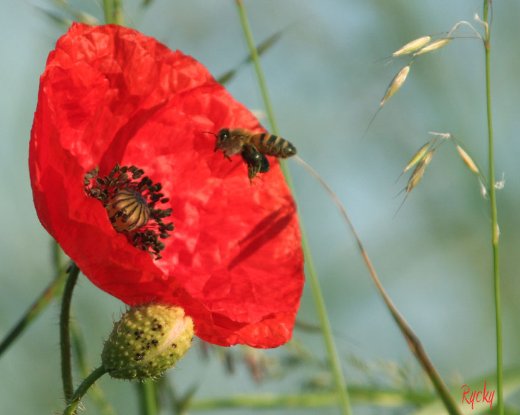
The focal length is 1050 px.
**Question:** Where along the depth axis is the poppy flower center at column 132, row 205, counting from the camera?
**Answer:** 17.0 centimetres.

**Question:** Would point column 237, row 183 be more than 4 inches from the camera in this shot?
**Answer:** Yes.

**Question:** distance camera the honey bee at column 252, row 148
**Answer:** 16.4 centimetres.

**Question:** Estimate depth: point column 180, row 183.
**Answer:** 18.3 centimetres.

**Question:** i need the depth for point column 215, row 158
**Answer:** 17.9 centimetres.

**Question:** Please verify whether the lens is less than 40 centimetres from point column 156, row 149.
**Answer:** Yes.

